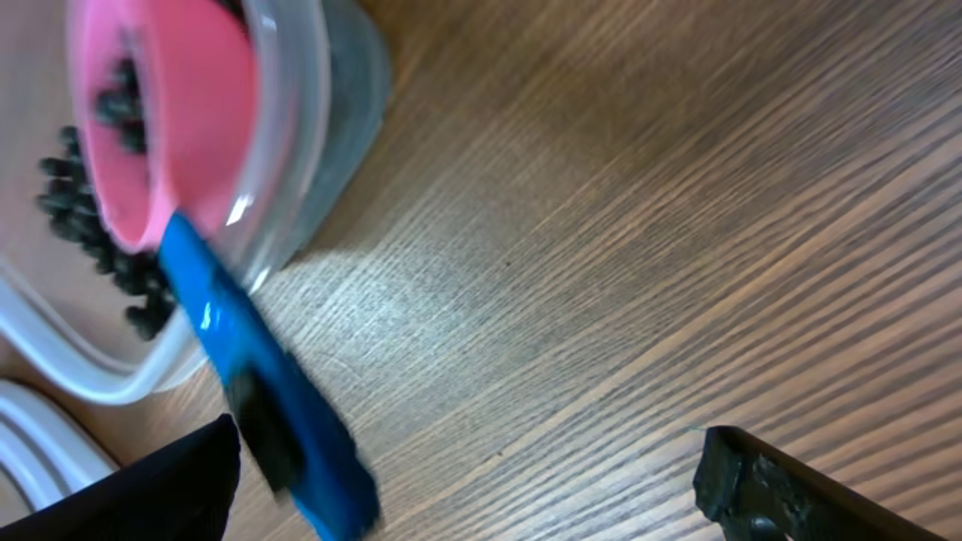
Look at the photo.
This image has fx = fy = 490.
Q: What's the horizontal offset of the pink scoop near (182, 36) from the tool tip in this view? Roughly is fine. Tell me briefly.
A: Approximately 7 centimetres left.
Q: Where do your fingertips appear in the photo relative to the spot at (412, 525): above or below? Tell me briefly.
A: The fingertips appear above the spot at (412, 525) in the photo.
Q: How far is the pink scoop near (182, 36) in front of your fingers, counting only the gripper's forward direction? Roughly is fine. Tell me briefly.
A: Around 6 centimetres to go.
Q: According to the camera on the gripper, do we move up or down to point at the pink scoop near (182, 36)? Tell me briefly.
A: Up.
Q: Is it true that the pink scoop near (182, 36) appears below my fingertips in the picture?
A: No.
